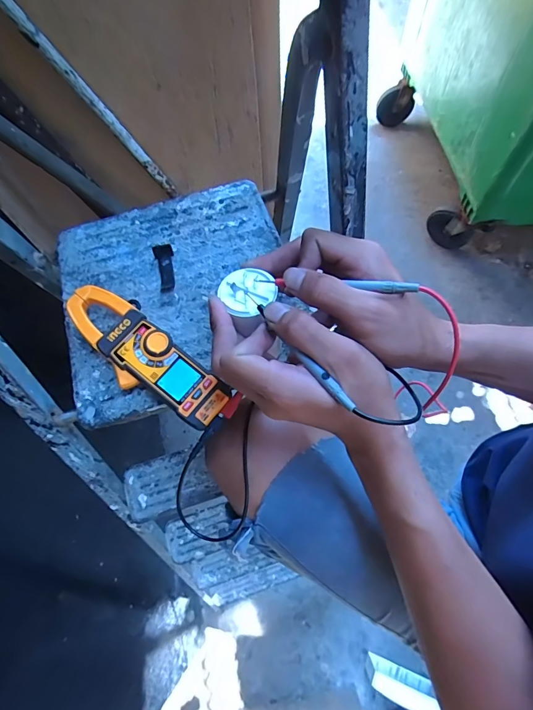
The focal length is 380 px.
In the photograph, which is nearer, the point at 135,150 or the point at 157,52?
the point at 157,52

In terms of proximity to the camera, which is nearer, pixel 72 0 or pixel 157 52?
pixel 72 0

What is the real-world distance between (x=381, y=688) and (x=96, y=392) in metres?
1.206

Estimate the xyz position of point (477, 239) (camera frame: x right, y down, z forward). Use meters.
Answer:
(0.903, -0.495, 1.649)

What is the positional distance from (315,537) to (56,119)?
2.715 ft

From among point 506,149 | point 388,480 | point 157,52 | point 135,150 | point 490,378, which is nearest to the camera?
point 388,480

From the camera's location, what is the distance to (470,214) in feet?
4.689

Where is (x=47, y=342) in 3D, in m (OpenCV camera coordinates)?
(-0.404, -0.022, 0.709)

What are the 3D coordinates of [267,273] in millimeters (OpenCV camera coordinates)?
(1, -69, 327)

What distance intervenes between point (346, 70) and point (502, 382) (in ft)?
0.888

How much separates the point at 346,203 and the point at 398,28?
8.588 feet

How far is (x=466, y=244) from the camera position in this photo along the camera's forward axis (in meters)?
1.632

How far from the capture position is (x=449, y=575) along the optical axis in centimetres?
27.8

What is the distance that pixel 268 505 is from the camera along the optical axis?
1.241ft

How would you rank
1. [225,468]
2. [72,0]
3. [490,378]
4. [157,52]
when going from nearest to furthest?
[490,378] < [225,468] < [72,0] < [157,52]

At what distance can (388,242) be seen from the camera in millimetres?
1678

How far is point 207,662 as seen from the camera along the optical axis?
115.9 cm

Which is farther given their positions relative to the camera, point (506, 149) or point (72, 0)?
point (506, 149)

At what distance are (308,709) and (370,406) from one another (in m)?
1.192

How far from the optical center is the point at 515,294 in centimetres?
159.4

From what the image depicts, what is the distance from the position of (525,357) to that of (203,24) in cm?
67.1

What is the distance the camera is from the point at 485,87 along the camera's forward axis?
1233mm

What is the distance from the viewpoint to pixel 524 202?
1375 mm
